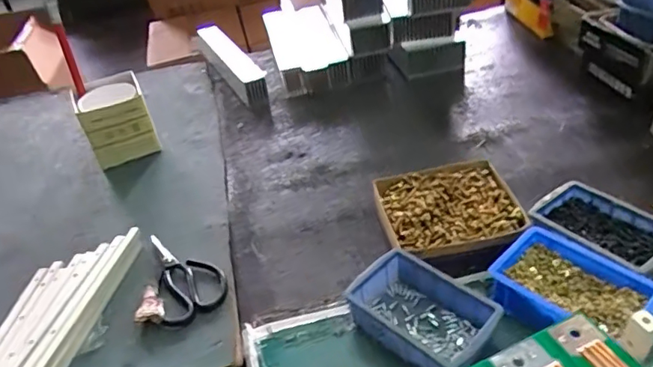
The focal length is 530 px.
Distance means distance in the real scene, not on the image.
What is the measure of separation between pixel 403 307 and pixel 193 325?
0.25 m

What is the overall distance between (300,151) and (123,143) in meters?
0.30

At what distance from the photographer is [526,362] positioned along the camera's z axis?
303 mm

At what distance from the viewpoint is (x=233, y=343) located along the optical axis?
1.996 feet

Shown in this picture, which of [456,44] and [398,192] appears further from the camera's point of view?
[456,44]

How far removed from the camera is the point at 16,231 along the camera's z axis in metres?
0.81

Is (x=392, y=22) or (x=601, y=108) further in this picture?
(x=392, y=22)

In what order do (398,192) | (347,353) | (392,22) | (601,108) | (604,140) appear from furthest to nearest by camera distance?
(392,22), (601,108), (604,140), (398,192), (347,353)

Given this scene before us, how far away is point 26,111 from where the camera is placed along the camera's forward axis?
1087 millimetres

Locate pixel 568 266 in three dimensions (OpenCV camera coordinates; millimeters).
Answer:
(270, 93, 595)

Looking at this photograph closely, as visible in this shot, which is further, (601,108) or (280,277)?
(601,108)

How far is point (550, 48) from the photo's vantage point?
3.629 ft

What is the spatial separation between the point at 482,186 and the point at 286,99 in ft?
1.55

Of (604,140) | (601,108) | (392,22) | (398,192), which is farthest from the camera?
(392,22)

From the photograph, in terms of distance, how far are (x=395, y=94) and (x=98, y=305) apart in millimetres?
654

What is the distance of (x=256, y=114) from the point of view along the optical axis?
1019 millimetres

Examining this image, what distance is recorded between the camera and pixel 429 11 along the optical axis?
3.257ft

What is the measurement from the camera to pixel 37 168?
922 millimetres

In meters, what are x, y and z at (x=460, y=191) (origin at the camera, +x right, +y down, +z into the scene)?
(0.179, 0.010, 0.711)

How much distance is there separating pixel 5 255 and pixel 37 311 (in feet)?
0.55

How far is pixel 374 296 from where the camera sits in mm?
614

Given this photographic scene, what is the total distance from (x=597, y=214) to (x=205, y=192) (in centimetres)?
54.3

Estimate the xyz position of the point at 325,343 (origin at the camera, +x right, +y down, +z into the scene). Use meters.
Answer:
(-0.001, 0.178, 0.591)
